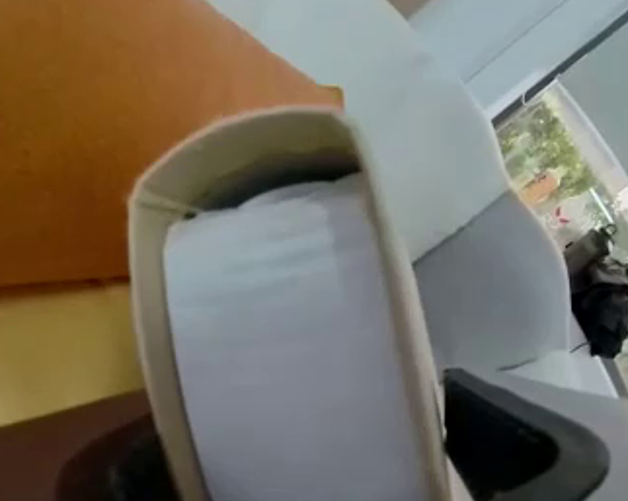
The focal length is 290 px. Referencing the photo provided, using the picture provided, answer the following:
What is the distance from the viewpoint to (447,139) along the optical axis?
0.36m

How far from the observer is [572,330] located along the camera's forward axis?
2.130 ft

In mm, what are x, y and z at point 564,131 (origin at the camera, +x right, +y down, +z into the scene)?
(853, -407, 756)

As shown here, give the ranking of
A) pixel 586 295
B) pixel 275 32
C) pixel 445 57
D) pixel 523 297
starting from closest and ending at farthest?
pixel 275 32, pixel 523 297, pixel 586 295, pixel 445 57

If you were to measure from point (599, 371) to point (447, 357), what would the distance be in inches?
31.50

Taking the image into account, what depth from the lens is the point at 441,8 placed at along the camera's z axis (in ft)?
2.12

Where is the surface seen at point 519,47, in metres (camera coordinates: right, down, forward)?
(0.532, -0.537, 0.566)

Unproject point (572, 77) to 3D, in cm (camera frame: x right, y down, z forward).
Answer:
(81.5, -55.6, 64.4)

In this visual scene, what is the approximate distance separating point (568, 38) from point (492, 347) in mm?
816

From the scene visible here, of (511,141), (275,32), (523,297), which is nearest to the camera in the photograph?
(275,32)

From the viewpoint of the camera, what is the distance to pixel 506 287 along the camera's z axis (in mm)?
336

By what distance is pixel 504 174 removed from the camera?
39.5cm

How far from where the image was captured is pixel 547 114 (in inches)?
30.42

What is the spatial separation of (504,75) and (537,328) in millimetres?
675

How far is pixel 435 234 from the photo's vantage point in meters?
0.36

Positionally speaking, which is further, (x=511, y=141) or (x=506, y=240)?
(x=511, y=141)

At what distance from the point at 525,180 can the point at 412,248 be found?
0.84 m

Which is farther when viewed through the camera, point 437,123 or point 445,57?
point 445,57

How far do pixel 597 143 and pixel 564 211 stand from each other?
308 mm

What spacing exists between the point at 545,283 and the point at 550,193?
1.871 ft

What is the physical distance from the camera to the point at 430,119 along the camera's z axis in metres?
0.35

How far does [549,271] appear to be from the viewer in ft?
1.10
